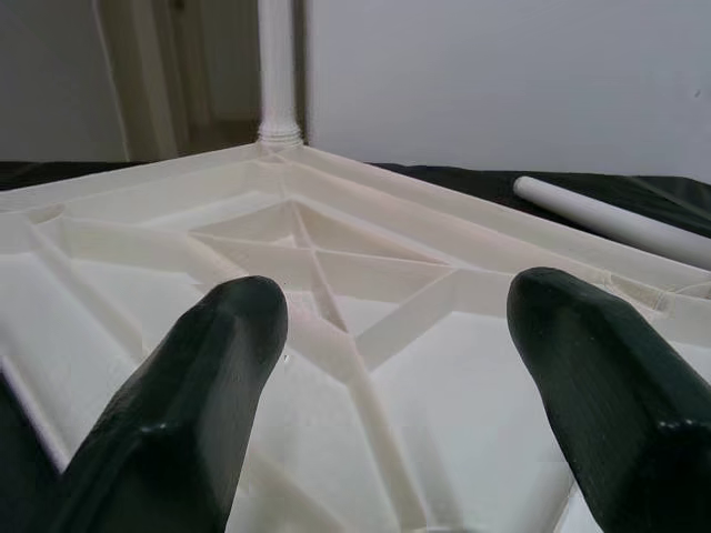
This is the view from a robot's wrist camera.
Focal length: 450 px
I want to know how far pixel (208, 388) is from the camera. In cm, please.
approx. 6.2 cm
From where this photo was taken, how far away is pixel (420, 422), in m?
approx. 0.192 m
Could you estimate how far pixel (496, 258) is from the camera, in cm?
approx. 32.0 cm
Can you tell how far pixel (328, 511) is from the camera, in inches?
approx. 5.9 in
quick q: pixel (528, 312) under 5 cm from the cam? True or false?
false
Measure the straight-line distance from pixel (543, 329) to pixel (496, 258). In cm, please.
approx. 24.2 cm
